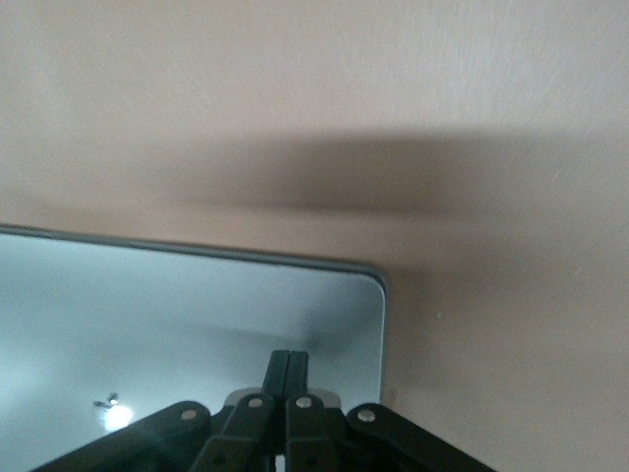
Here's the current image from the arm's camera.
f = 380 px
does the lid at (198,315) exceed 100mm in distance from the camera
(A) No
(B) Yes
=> B
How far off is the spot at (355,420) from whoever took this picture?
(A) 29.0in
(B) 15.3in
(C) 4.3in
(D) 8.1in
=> C
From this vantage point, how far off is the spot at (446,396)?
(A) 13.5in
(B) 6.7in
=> B
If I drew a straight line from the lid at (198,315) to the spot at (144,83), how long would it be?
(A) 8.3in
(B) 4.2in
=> B
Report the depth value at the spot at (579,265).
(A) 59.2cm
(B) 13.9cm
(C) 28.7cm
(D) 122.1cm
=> B
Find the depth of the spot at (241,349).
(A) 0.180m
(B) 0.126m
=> A
